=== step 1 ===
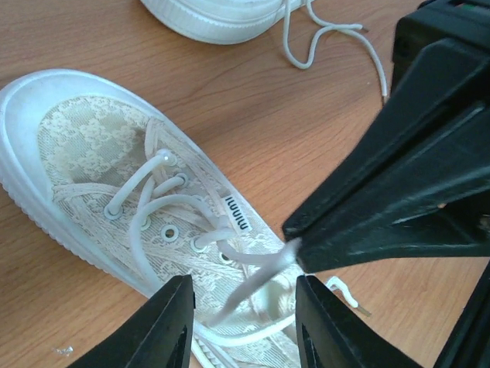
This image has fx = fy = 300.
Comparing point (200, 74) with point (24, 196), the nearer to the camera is point (24, 196).
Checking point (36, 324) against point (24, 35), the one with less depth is point (36, 324).
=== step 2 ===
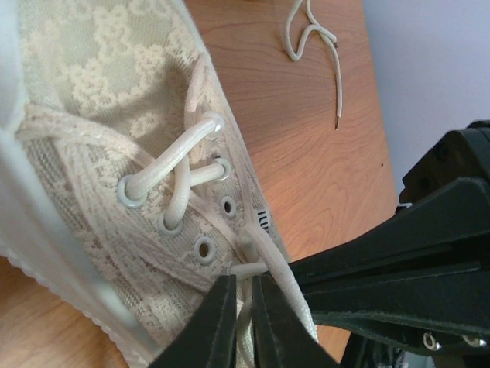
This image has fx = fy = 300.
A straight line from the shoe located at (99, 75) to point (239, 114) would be 13 cm long.
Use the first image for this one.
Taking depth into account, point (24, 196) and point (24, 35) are 13 cm apart.
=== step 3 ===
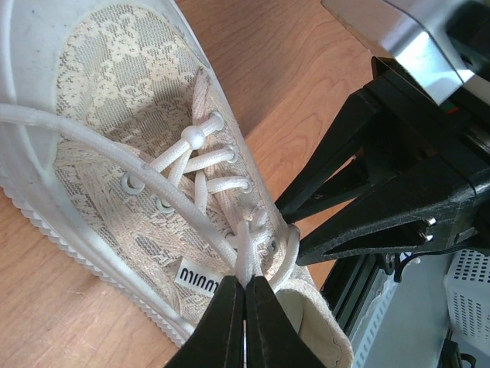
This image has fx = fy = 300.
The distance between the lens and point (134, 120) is 13 cm.
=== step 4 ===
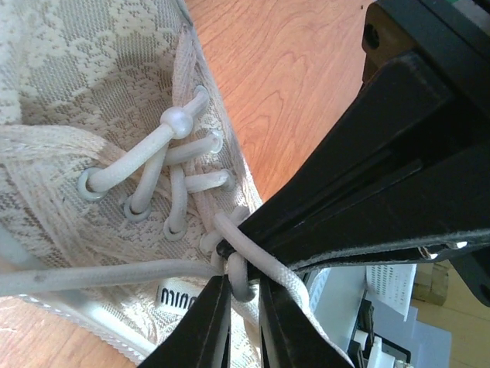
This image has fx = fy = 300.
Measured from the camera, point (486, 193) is 6 cm away.
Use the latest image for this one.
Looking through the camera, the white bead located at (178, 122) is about 9 cm away.
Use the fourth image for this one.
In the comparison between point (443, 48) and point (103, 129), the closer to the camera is point (443, 48).
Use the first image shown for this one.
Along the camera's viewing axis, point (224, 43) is 28 cm out.
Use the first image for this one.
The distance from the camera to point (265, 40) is 31 cm.
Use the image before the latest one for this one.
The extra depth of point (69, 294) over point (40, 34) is 6 cm.
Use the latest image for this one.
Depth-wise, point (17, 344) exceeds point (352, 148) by 3 cm.
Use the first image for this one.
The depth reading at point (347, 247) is 9 cm.
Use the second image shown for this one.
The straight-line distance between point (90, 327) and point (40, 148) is 8 cm.
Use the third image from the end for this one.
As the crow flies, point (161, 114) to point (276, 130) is 15 cm.
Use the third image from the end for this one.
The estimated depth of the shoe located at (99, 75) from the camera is 9 cm.
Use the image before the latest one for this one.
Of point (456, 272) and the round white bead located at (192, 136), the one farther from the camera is point (456, 272).
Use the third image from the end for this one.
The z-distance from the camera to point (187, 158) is 10 cm.
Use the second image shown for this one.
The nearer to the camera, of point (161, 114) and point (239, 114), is point (161, 114).
